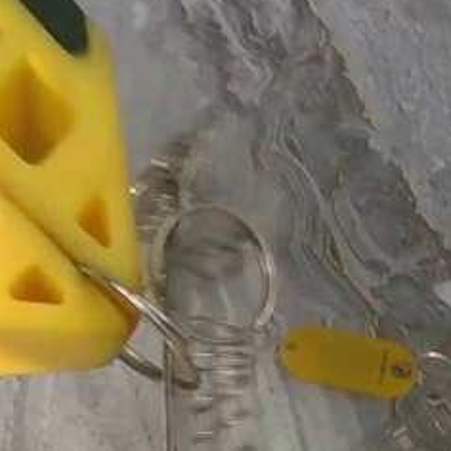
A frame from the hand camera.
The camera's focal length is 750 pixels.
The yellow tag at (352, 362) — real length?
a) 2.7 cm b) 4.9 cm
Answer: b) 4.9 cm
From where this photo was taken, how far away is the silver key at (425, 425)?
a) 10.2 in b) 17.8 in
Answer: a) 10.2 in
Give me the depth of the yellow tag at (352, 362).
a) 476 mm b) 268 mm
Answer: b) 268 mm
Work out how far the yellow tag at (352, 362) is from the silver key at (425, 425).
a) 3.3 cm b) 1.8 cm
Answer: a) 3.3 cm
